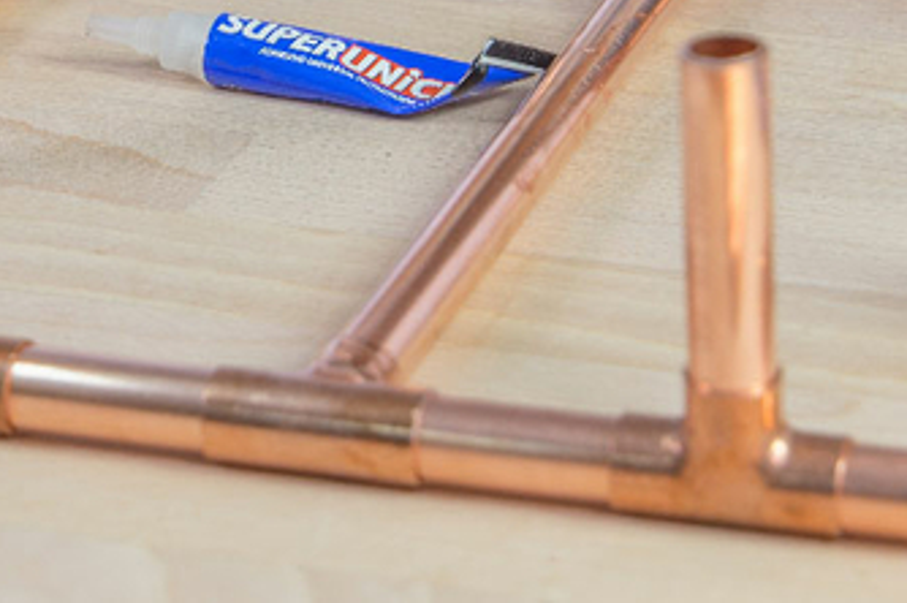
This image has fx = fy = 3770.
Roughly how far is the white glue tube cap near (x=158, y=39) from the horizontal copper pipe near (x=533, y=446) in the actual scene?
17.4 centimetres.
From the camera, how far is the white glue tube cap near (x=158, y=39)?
74.8 centimetres.
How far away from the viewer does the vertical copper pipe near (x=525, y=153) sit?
68.3 centimetres.
